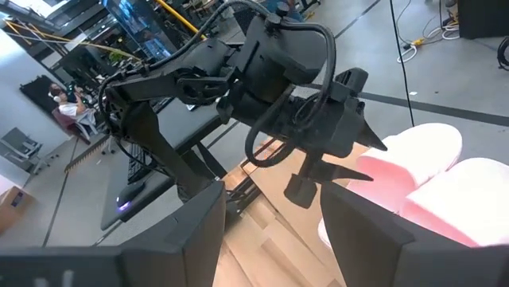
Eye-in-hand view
Query: In this wrist-cam shot, is the pale slides at 445,183 on the left or the right side of the fingers?
Result: right
Query: How far ahead of the fingertips is the pale slides at 445,183, measured along the gripper's pointing direction?
Result: Approximately 17.0 centimeters.
